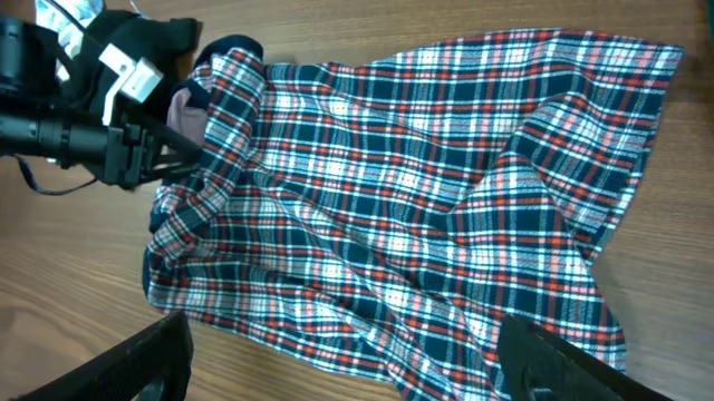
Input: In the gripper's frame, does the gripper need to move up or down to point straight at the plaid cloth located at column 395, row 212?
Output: down
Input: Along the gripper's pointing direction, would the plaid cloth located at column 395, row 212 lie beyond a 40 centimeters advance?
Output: no
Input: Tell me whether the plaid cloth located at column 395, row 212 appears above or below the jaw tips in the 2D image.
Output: above
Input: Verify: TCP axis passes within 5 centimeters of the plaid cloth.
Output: no
